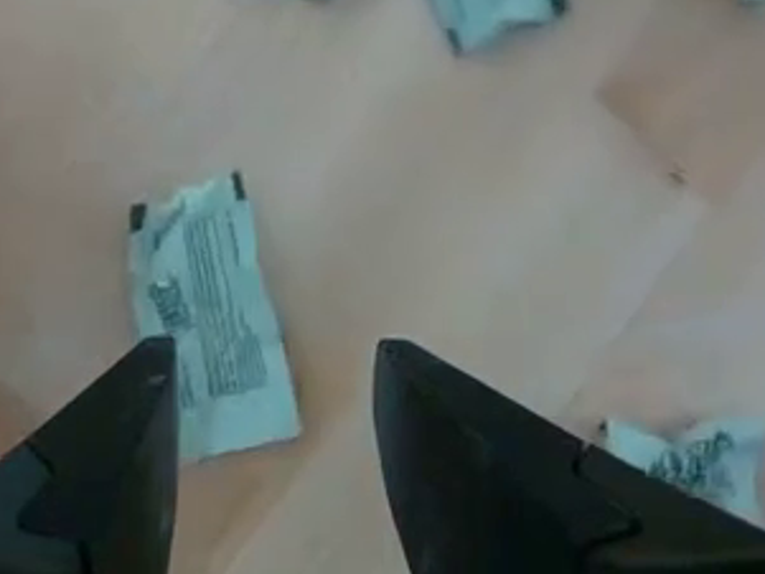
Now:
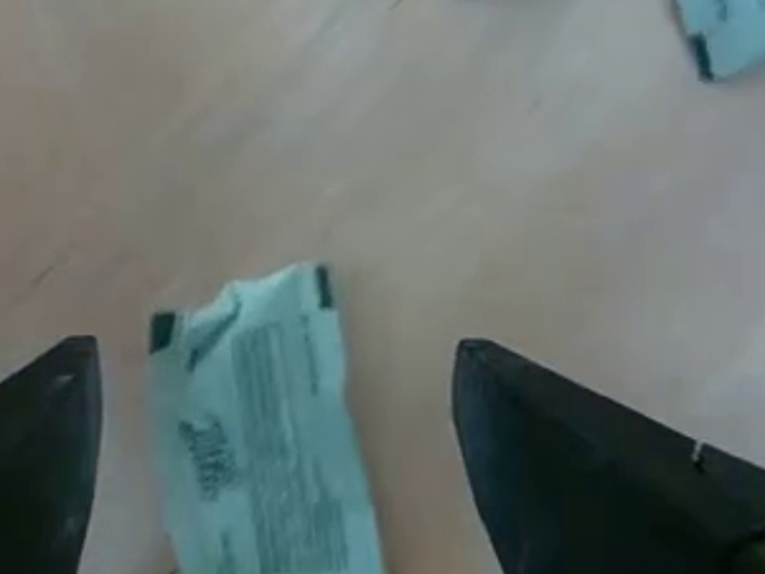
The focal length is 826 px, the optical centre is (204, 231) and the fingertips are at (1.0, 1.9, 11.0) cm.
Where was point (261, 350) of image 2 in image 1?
[202, 234]
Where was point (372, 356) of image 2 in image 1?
[273, 234]
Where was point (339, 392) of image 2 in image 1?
[254, 261]
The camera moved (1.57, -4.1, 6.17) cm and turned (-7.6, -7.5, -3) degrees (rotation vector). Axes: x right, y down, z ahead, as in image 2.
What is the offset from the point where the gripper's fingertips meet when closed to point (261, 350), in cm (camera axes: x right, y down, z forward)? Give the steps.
Same point in image 1: (202, 234)
Lens distortion: small
Corrected for the turn = (202, 234) rotated by (7.6, 7.5, 3) degrees = (314, 126)
Shift in y = 126 - 350 = -224 px
Pixels from centre = 126 - 231 = -105 px
Depth = (focal length * move down - pixels from centre * move ahead) / shift = (826 * (-4.1) - (-105) * 6.17) / (-224) = (-3386.6 - (-647.85)) / (-224) = -2738.75 / (-224) = 12.2 cm
Right of the camera = (x - centre x) * depth / focal length = (261 - 204) * 12.2 / 826 = 0.8 cm
Down from the camera = (y - centre y) * depth / focal length = (350 - 231) * 12.2 / 826 = 1.8 cm
Offset = (right, down, depth) - fingertips = (0.8, 1.8, 12.2) - (1.0, 1.9, 11.0) = (-0.2, -0.1, 1.2) cm
Between the fingers? maybe
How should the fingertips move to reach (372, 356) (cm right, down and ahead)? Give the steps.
Same point in image 1: (273, 234)
Lens distortion: small
Corrected for the turn = (273, 234) rotated by (7.6, 7.5, 3) degrees = (388, 129)
Shift in y = 129 - 356 = -227 px
Pixels from centre = 129 - 231 = -102 px
Depth = (focal length * move down - pixels from centre * move ahead) / shift = (826 * (-4.1) - (-102) * 6.17) / (-227) = (-3386.6 - (-629.34)) / (-227) = -2757.26 / (-227) = 12.1 cm
Right of the camera = (x - centre x) * depth / focal length = (372 - 204) * 12.1 / 826 = 2.5 cm
Down from the camera = (y - centre y) * depth / focal length = (356 - 231) * 12.1 / 826 = 1.8 cm
Offset = (right, down, depth) - fingertips = (2.5, 1.8, 12.1) - (1.0, 1.9, 11.0) = (1.5, -0.1, 1.1) cm
Between the fingers? maybe
